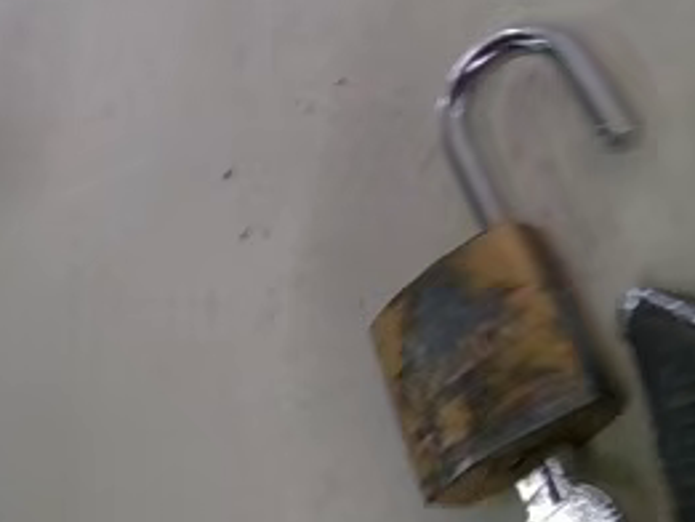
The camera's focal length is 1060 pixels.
<question>Give me the depth of the surface at <387, 81>. Use cm.</question>
<answer>14.1 centimetres</answer>
<question>Give me the depth of the surface at <145, 225>. Use cm.</question>
<answer>18.1 centimetres</answer>
<question>Give me the depth of the surface at <600, 424>. Use cm.</question>
<answer>10.7 centimetres</answer>
<question>Give me the depth of the surface at <608, 318>. Use cm.</question>
<answer>11.0 centimetres</answer>
<question>Give me the depth of the surface at <491, 41>. Use cm.</question>
<answer>12.7 centimetres</answer>
<question>Give me the depth of the surface at <366, 123>. Use cm.</question>
<answer>14.2 centimetres</answer>
<question>From this vantage point, how far off is the surface at <267, 366>? Use cm.</question>
<answer>14.8 centimetres</answer>
<question>What is the distance between the surface at <145, 225> and the surface at <267, 366>, measured point to point? Use cm.</question>
<answer>4.6 centimetres</answer>
